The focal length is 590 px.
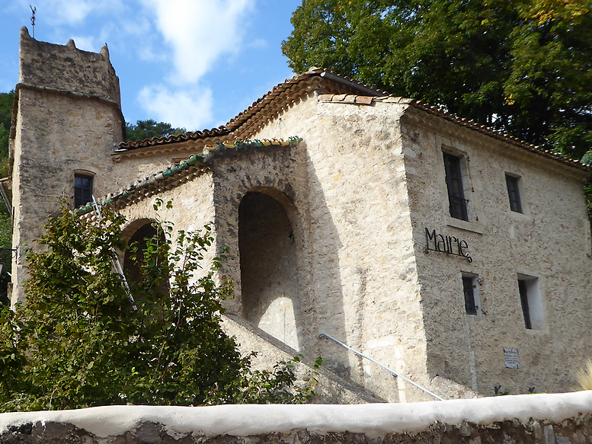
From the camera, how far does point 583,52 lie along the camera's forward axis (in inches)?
642

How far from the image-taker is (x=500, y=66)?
17.9 metres

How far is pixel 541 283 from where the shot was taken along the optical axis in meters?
12.5

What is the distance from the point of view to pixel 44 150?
49.0 feet

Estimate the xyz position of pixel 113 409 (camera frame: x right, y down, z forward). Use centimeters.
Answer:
(-89, 92, 289)

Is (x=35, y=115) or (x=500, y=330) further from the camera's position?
(x=35, y=115)

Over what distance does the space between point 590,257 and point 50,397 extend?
12648 millimetres

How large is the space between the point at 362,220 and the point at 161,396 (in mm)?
6024

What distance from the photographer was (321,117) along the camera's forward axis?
12.1 metres

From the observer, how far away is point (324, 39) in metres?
20.1

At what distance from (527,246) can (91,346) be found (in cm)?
982

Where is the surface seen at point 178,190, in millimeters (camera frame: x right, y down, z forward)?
(-2242, -597, 11254)

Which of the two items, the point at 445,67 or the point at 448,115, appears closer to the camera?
the point at 448,115

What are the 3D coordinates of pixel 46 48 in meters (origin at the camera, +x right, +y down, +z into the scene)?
(-6.68, -4.65, 15.74)

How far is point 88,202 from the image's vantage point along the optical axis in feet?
50.3

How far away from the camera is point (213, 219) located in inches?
407

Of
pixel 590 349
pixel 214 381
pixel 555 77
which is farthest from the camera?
pixel 555 77

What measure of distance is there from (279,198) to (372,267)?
250 cm

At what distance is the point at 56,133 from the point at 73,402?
1134cm

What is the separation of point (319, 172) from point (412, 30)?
28.4 feet

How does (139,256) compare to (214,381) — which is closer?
(214,381)

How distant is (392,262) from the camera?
34.3ft

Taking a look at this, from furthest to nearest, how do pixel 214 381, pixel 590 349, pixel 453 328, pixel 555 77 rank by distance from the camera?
1. pixel 555 77
2. pixel 590 349
3. pixel 453 328
4. pixel 214 381
